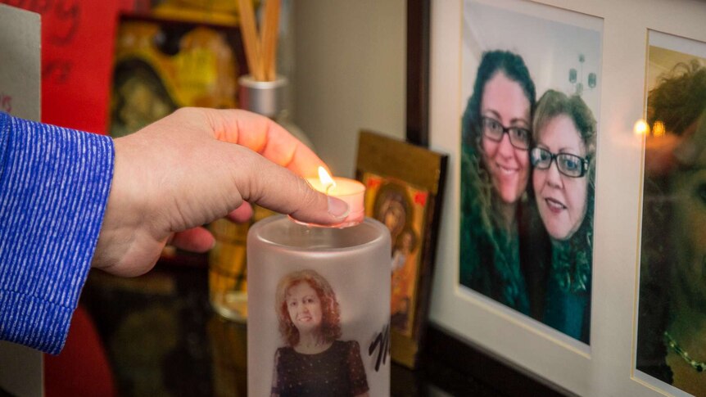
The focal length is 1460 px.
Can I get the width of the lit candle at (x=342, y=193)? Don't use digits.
three centimetres

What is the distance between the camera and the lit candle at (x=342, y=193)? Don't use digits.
seventy-two centimetres

